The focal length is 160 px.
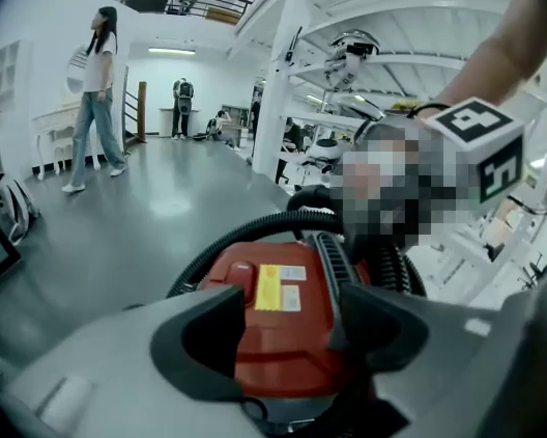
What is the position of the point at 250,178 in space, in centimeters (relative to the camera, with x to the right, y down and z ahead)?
(-26.1, -44.7, 168.0)

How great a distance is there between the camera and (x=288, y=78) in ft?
4.106

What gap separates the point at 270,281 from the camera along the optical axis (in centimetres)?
17.6

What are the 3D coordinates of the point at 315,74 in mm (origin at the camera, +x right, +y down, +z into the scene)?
(336, -1275, 1020)

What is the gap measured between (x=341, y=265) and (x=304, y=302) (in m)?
0.056

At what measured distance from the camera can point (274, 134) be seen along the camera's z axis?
158.6 centimetres

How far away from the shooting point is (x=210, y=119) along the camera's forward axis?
12.464 ft

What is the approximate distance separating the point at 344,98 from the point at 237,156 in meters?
1.942

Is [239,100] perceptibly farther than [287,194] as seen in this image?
Yes

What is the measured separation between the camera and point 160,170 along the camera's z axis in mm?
1513

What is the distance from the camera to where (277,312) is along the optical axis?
0.144m

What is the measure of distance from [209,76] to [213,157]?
3.416 metres

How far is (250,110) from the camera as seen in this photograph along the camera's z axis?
14.882ft

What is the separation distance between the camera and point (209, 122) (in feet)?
12.527

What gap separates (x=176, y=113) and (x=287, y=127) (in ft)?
10.030

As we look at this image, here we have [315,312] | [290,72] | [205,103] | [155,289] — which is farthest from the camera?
[205,103]

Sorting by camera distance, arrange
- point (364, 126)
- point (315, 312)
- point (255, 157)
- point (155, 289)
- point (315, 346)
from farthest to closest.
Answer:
point (255, 157) > point (364, 126) > point (155, 289) > point (315, 312) > point (315, 346)

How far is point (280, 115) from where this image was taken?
145.5cm

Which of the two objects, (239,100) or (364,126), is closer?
(364,126)

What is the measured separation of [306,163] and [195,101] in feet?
14.625

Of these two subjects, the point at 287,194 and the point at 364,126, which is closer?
the point at 364,126

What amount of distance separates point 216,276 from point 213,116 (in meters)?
5.266

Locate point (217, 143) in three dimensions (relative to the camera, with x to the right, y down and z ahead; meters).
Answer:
(-1.389, -1.777, 3.447)
